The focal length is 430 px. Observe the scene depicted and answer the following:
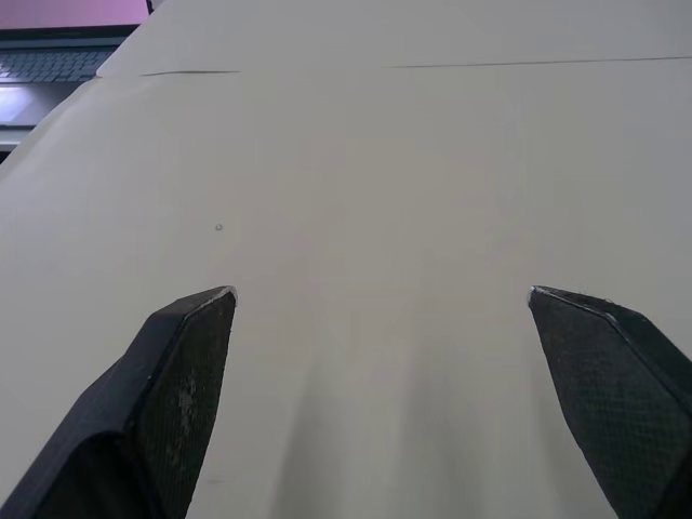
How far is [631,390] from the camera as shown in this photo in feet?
0.21

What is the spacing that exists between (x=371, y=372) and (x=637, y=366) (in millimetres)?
91

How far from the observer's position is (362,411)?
137 millimetres

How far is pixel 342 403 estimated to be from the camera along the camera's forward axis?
13.9cm

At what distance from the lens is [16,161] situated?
269mm

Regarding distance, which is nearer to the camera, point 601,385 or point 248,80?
point 601,385

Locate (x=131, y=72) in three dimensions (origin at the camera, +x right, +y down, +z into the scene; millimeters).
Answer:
(-169, -148, 331)

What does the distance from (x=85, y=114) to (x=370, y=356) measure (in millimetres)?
279

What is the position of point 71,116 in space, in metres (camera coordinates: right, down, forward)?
(-0.194, -0.102, 0.298)

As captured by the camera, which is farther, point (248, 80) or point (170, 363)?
point (248, 80)

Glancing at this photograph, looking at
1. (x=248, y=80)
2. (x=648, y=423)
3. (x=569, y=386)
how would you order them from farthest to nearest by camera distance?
(x=248, y=80) > (x=569, y=386) > (x=648, y=423)

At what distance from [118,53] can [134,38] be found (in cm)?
2.8

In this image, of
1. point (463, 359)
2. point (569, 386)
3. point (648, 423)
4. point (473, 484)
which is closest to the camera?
point (648, 423)

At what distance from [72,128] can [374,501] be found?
30.0 centimetres

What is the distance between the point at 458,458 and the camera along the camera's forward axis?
12.3 cm

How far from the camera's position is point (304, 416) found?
136 mm

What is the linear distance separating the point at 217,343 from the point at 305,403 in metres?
0.06

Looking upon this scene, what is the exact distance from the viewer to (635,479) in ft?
0.21

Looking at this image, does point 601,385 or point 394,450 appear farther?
point 394,450

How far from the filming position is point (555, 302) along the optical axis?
0.09 m

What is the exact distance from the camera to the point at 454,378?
0.14m

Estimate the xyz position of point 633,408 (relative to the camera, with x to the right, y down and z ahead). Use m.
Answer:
(0.045, 0.023, 0.065)
